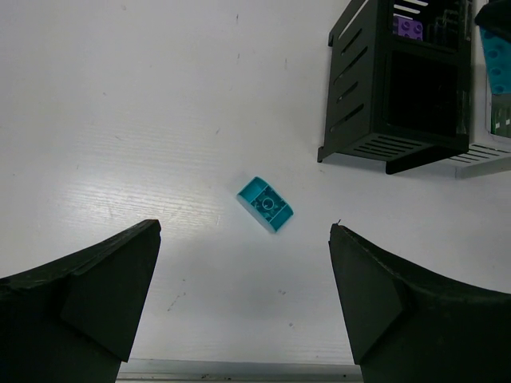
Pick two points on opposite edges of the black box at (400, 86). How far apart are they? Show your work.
Real size: about 15.4 cm
Endpoints: (329, 85), (469, 87)
Size in pixels = sqrt((469 - 329)^2 + (87 - 85)^2) = 140 px
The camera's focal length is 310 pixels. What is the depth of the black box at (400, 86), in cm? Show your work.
Distance from the camera = focal length * real size / size in pixels = 310 * 15.4 / 140 = 34.1 cm
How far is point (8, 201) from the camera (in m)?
0.339
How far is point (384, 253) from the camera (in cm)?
10.4
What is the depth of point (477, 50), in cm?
32.0
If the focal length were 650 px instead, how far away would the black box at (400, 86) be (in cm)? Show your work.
Distance from the camera = focal length * real size / size in pixels = 650 * 15.4 / 140 = 71.5 cm
